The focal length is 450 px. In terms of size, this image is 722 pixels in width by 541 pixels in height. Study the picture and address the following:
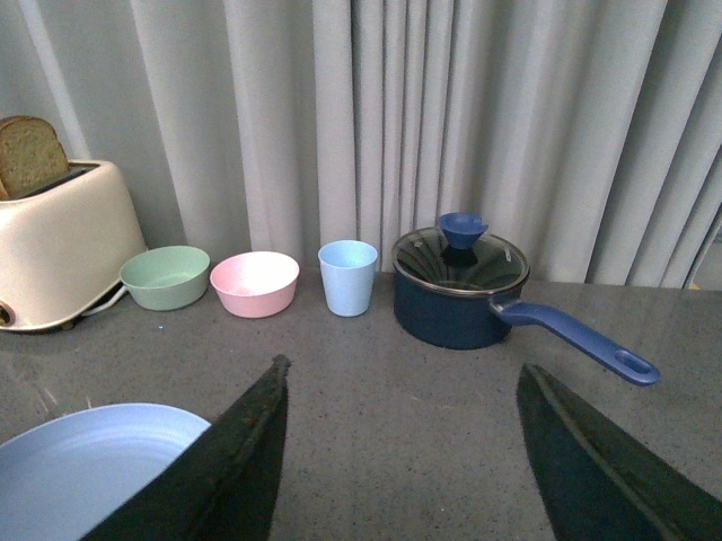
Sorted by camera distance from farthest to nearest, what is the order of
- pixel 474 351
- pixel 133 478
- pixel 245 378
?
pixel 474 351, pixel 245 378, pixel 133 478

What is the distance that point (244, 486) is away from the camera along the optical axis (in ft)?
0.239

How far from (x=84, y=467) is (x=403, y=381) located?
30.7 cm

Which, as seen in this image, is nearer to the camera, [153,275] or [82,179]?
[82,179]

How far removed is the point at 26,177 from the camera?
21.30 inches

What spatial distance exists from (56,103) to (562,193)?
71.8cm

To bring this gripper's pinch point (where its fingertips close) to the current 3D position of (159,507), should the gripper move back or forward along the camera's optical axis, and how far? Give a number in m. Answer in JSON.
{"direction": "back", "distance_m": 0.040}

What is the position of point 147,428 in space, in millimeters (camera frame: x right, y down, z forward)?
(-193, 138, 401)

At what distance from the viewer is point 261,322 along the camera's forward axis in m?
0.587

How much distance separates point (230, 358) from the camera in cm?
52.5

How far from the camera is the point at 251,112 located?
0.579 m

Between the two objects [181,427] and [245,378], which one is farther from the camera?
[245,378]

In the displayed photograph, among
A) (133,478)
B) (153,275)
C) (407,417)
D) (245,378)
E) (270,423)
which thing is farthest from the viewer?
(153,275)

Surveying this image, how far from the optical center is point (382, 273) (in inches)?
27.71

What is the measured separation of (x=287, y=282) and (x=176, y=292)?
14.8cm

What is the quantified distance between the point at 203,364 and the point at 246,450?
47.8cm

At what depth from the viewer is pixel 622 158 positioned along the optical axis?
594mm

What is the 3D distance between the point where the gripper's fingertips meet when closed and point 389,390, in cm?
39.2

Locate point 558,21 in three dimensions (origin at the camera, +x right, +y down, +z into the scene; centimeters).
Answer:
(22.8, -29.3, 51.3)

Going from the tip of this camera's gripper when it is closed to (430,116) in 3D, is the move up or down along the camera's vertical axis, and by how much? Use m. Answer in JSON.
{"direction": "up", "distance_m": 0.224}

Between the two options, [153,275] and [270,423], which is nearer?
[270,423]

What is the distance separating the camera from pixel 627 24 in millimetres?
499

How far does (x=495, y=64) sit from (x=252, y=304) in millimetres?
434

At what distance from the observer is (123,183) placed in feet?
2.138

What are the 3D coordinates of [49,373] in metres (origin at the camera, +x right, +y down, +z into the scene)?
(-0.352, 0.110, 0.502)

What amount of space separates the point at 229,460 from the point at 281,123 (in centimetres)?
59.6

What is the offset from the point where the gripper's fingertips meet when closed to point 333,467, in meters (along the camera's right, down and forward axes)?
(-0.032, 0.144, 0.290)
